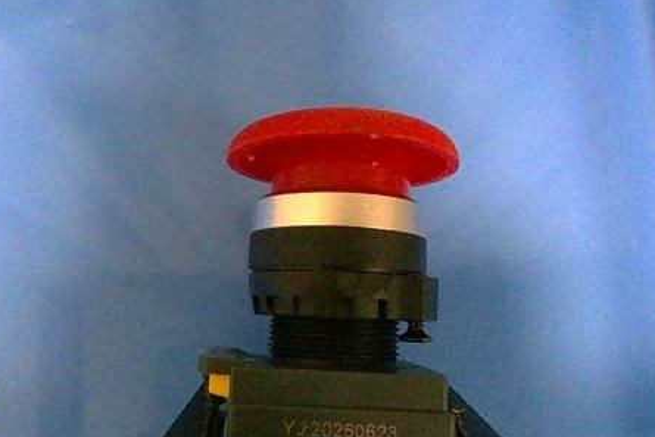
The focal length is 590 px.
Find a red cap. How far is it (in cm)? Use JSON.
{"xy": [346, 149], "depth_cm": 8.5}
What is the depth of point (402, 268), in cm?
8.6
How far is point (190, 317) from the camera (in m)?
0.116
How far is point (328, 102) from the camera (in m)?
0.123
